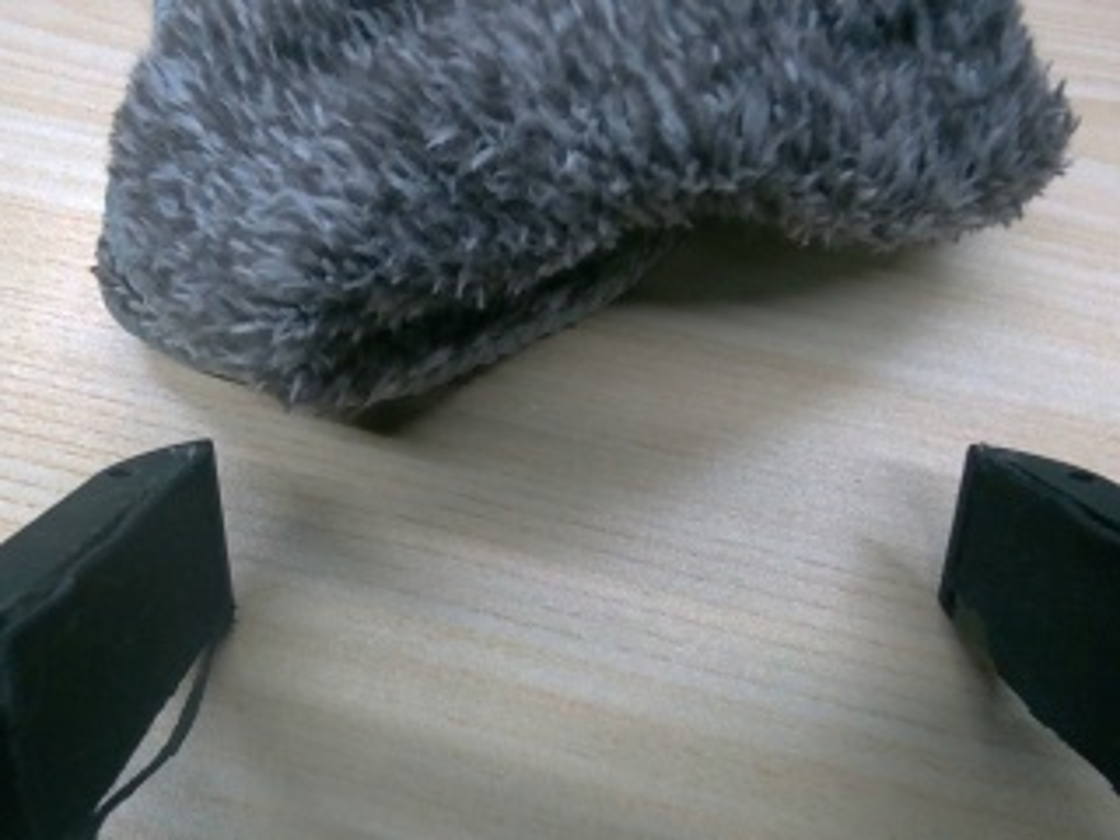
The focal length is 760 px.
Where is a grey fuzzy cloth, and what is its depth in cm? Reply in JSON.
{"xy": [565, 180], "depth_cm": 7.8}
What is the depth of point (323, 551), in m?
0.10
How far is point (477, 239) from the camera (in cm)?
8.1
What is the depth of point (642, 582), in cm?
10.0
